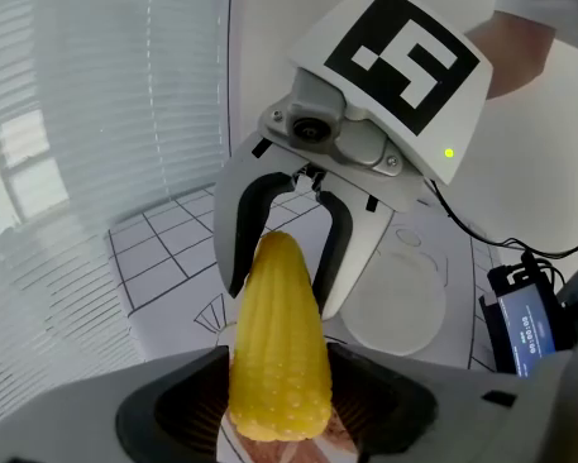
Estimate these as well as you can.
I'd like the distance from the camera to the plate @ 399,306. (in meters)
0.183

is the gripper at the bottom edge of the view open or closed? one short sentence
it's partly closed, with its jaws around the yellow corn.

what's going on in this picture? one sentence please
a yellow corn cob sits between the dark jaws at the bottom of the view and a second white gripper with a black and white square marker, above a white surface with black line drawings and a round white plate.

